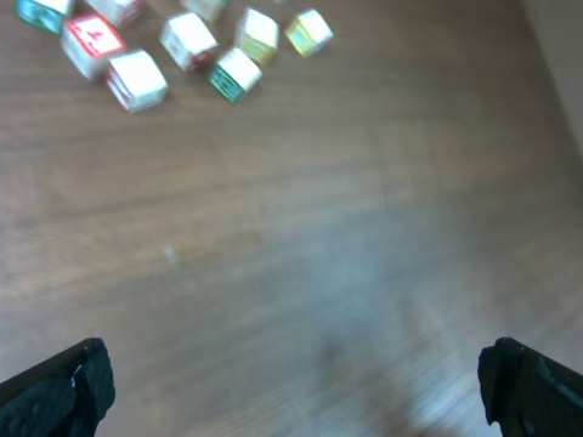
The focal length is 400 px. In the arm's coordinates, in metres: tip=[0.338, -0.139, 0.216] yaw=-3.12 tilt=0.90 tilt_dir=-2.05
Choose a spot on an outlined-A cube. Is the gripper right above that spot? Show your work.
Outlined-A cube: pixel (91, 43)
Where the gripper would land: (135, 344)
Gap right in the image ≈ -0.062 m
Gap up in the image ≈ 0.212 m
Image right, in the arm's axes = (cos(yaw), sin(yaw)) = (cos(-3.12), sin(-3.12)) = (-1.000, -0.022)
Image up, in the arm's axes = (-sin(yaw), cos(yaw)) = (0.022, -1.000)
Move = gap right × image right + gap up × image up = -0.062 × (-1.000, -0.022) + 0.212 × (0.022, -1.000) = (0.067, -0.211) m
Goal = tip + move = (0.338, -0.139) + (0.067, -0.211) = (0.405, -0.350) m
Length of the move = √(0.067² + (-0.211)²) = 0.221 m
Lined up (within 0.02 m)? 0.221 ≥ 0.02, so no
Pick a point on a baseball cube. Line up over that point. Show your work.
Baseball cube: pixel (235, 74)
Where the gripper would land: (135, 344)
Gap right in the image ≈ 0.050 m
Gap up in the image ≈ 0.230 m
Image right, in the arm's axes = (cos(yaw), sin(yaw)) = (cos(-3.12), sin(-3.12)) = (-1.000, -0.022)
Image up, in the arm's axes = (-sin(yaw), cos(yaw)) = (0.022, -1.000)
Move = gap right × image right + gap up × image up = 0.050 × (-1.000, -0.022) + 0.230 × (0.022, -1.000) = (-0.045, -0.231) m
Goal = tip + move = (0.338, -0.139) + (-0.045, -0.231) = (0.293, -0.370) m
Length of the move = √((-0.045)² + (-0.231)²) = 0.235 m
Lined up to begin with (within 0.02 m)? 0.235 ≥ 0.02, so no
